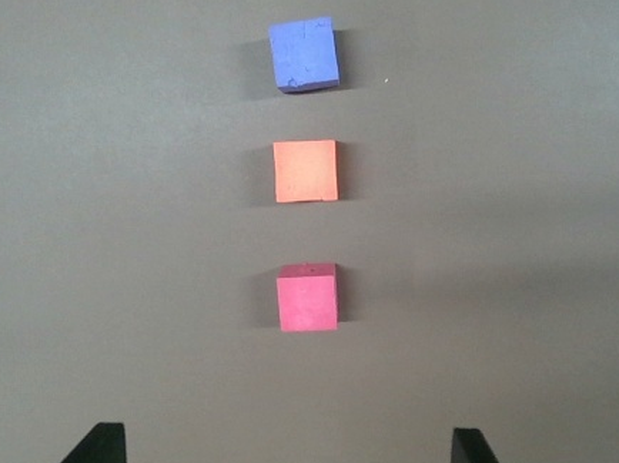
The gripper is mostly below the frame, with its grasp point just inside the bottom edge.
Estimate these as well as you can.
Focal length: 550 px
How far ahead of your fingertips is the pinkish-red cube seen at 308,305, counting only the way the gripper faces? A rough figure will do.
About 41 centimetres, forward only.

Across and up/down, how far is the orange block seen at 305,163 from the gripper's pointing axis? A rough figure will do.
You'd move 1 centimetre to the left and 12 centimetres up.

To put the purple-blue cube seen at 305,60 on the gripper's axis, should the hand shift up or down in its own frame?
It's up.

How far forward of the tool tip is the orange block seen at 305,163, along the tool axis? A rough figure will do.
The orange block seen at 305,163 is 40 centimetres ahead.

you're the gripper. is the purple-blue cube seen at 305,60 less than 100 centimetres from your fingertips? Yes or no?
yes

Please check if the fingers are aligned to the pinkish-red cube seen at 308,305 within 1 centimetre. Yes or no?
no

